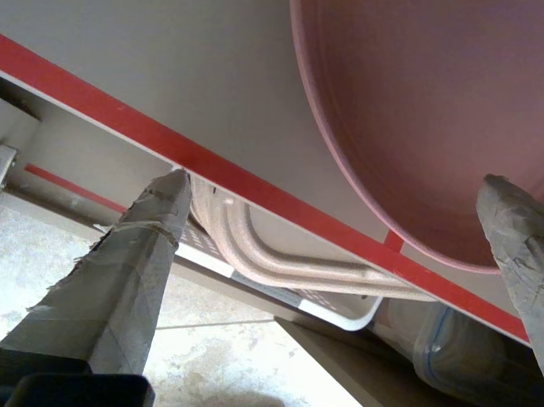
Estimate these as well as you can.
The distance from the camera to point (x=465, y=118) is 177 millimetres.
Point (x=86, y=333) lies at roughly 77 millimetres from the camera.
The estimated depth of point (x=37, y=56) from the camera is 122 millimetres.
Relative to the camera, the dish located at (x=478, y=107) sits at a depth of 179 millimetres.
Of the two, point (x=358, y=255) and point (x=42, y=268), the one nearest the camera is point (x=358, y=255).
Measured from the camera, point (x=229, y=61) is 140 millimetres away.
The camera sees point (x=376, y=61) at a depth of 158 millimetres.
